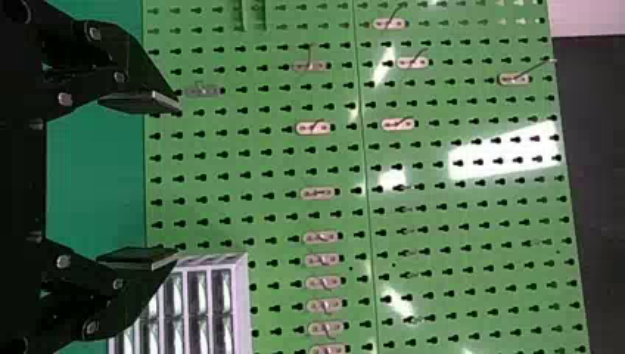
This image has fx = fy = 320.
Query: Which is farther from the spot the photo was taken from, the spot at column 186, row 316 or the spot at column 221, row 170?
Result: It would be the spot at column 221, row 170.
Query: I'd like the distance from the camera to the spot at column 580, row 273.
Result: Looks like 76.4 cm.
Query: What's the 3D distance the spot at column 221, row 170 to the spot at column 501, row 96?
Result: Approximately 69.4 cm.
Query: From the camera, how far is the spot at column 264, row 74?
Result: About 74.4 cm.
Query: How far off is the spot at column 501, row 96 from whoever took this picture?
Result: Close to 77.1 cm.
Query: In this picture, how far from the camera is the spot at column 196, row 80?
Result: That's 73.4 cm.
